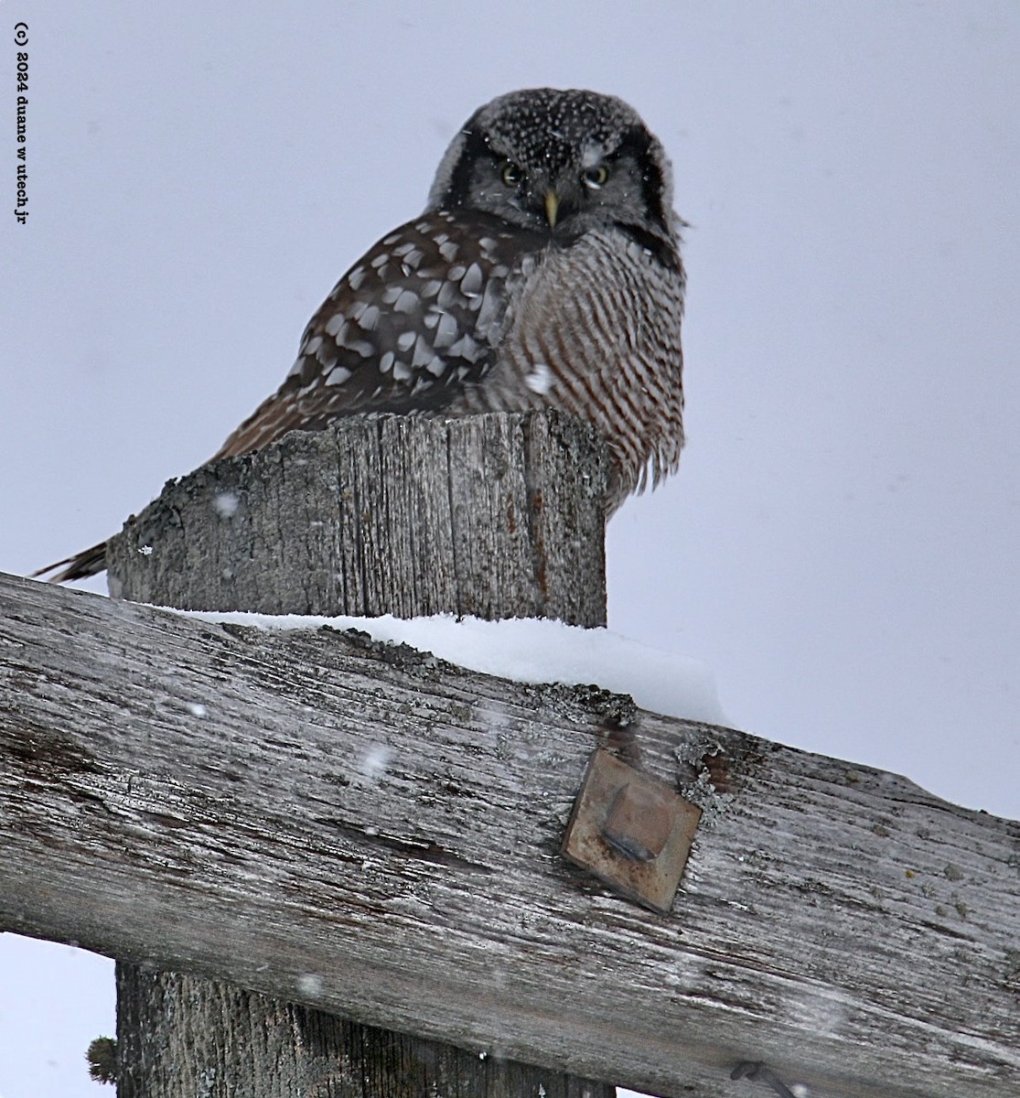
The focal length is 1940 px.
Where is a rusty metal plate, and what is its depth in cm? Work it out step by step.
Pixel: (630, 831)
Opposite edges: (588, 763), (672, 904)
Span in the image = √((672 − 588)² + (904 − 763)²) = 164 px
Physical span ≈ 7.6 cm
Depth = focal length × physical span / span in the image = 1940 × 7.6 / 164 = 89.9 cm
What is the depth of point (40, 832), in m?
0.825
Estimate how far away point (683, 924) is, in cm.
90.7
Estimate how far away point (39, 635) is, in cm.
83.8
